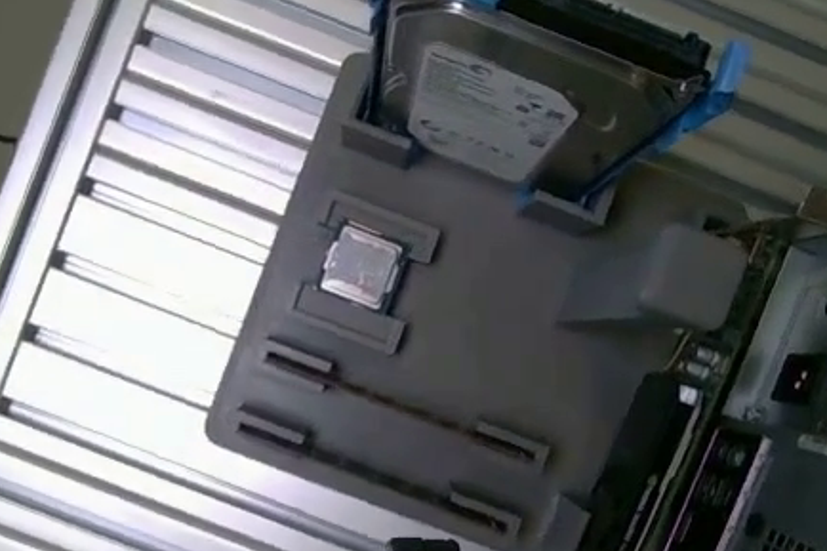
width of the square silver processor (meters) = 0.03
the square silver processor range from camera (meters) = 0.36
